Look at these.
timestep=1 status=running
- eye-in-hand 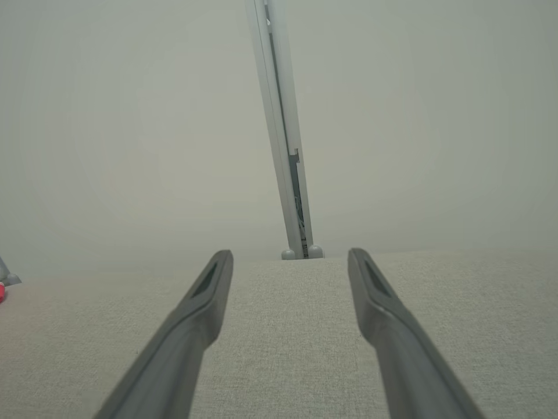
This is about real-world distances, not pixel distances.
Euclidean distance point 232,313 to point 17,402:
23.2 cm
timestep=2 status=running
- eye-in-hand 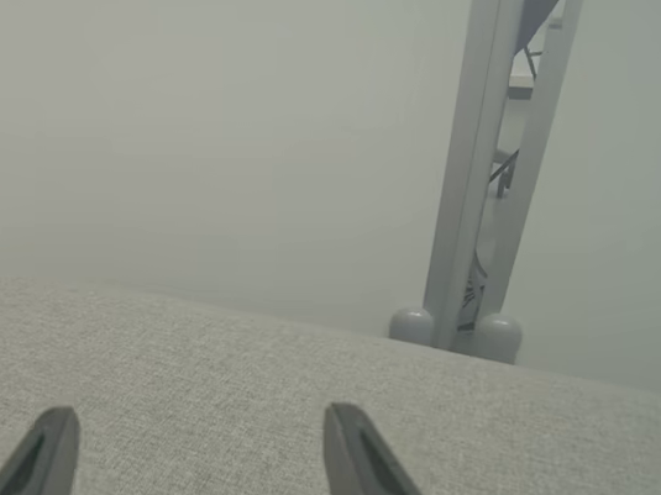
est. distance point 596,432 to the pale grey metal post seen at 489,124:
33.1 cm
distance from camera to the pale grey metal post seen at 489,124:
53.0 cm
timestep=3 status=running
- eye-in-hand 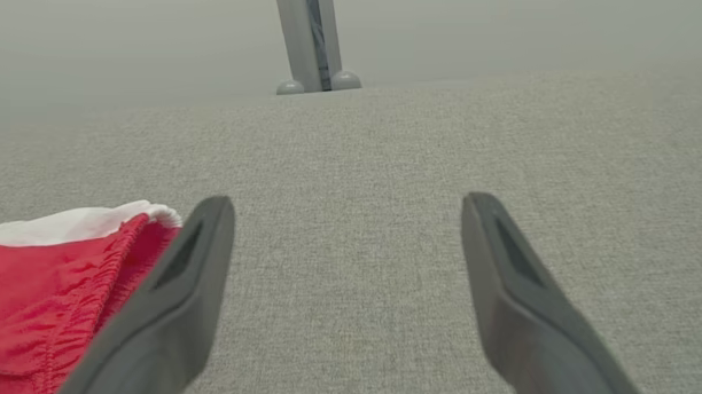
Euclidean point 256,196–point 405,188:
8.6 cm
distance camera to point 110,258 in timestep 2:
65.3 cm
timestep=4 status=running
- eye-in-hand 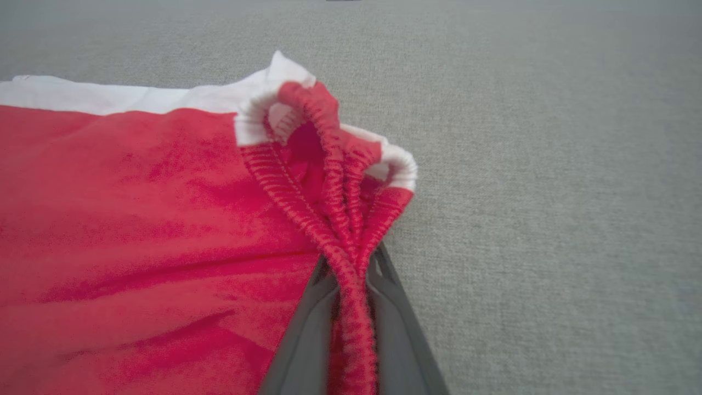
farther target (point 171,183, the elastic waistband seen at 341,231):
point 171,183
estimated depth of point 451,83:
16.2 cm
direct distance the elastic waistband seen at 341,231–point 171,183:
8.8 cm
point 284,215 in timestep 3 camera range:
30.9 cm
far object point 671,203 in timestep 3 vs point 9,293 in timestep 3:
point 671,203 in timestep 3
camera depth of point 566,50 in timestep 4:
17.9 cm
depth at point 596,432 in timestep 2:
24.2 cm
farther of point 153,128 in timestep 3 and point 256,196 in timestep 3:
point 153,128 in timestep 3
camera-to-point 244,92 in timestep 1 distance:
66.9 cm
